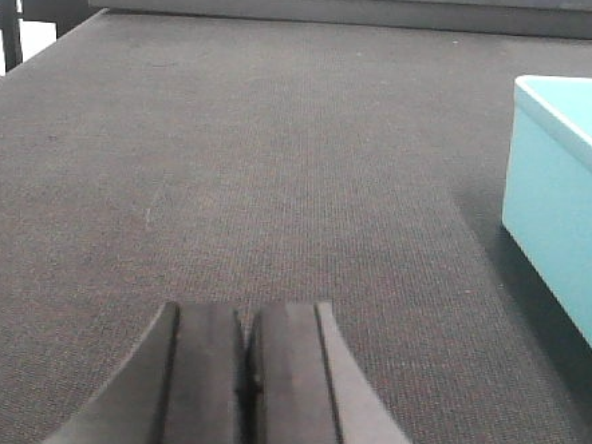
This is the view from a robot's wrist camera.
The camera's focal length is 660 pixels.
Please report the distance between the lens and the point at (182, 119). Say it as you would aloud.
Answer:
sixty centimetres
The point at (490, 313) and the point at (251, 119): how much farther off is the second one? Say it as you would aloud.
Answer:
twenty-three centimetres
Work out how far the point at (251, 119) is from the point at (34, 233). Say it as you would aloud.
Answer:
twenty-six centimetres
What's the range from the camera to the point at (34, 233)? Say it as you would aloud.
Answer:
forty centimetres
